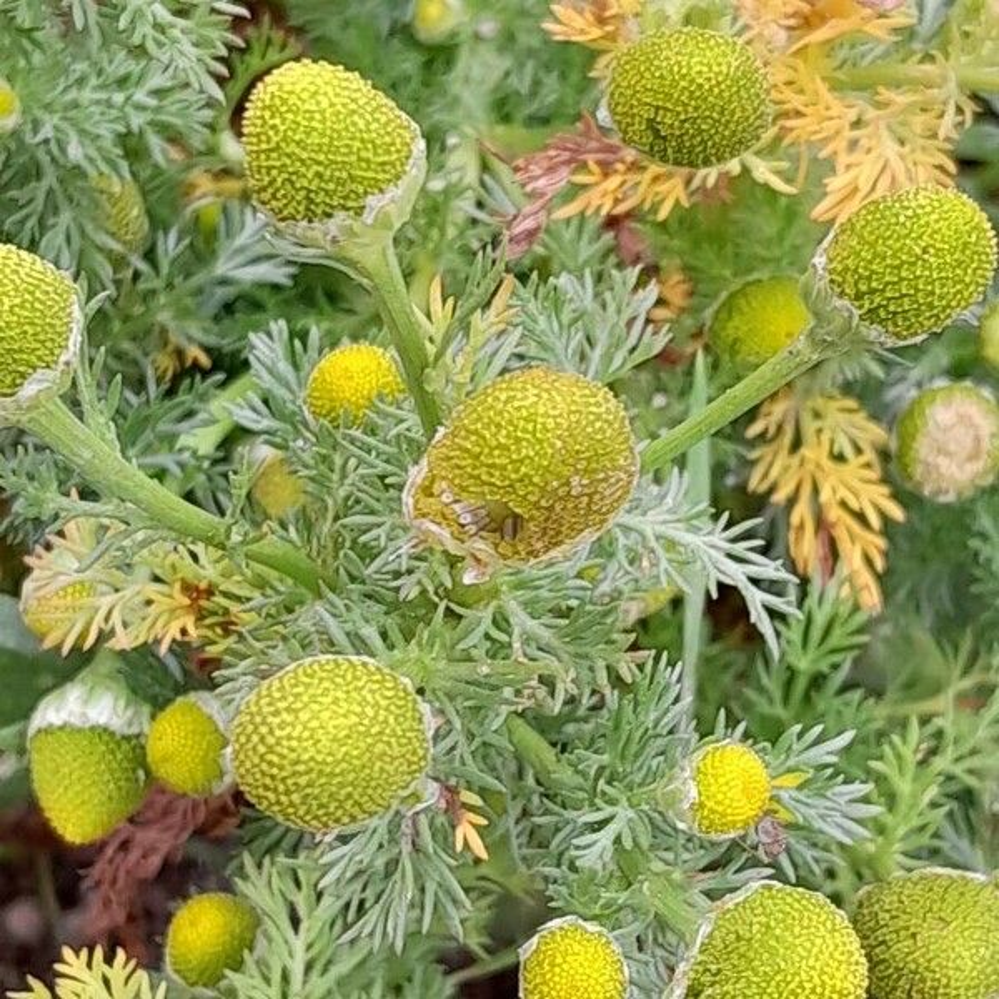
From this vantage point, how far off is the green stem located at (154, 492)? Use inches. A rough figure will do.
Depth: 5 inches.

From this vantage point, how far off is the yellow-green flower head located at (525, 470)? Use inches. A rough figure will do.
Depth: 4 inches.

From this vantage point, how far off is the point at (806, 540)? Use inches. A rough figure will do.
Depth: 6 inches.

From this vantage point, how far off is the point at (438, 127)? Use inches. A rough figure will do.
Depth: 7 inches.

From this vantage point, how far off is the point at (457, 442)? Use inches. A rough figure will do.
Depth: 4 inches.

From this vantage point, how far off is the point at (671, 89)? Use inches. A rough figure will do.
Depth: 5 inches.

